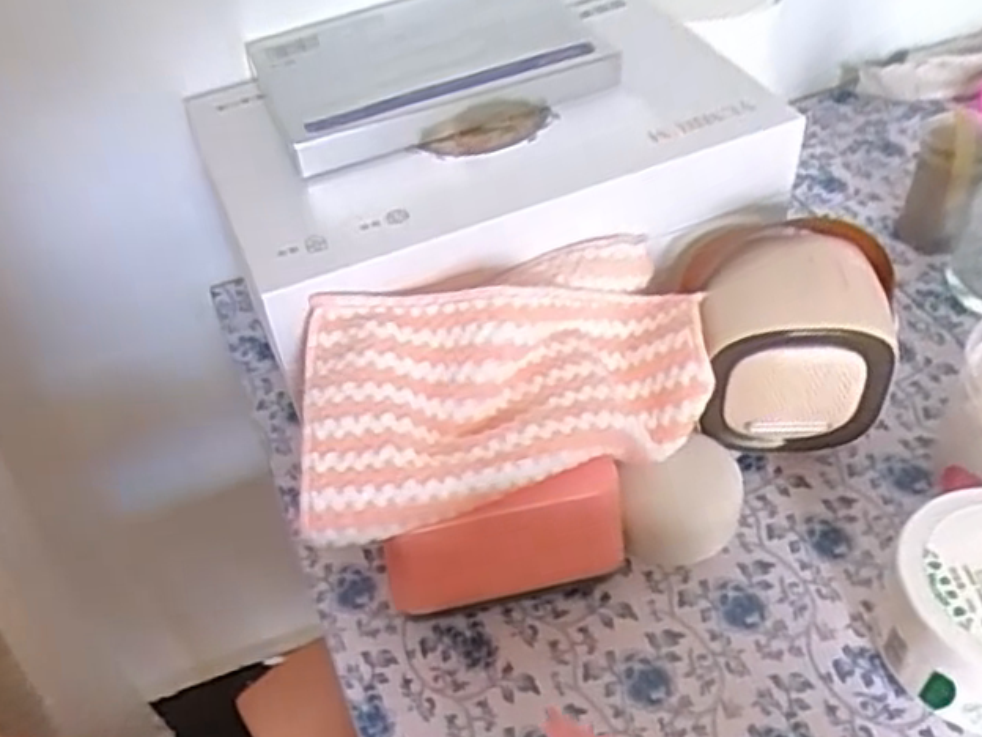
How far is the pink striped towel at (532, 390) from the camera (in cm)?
45.7
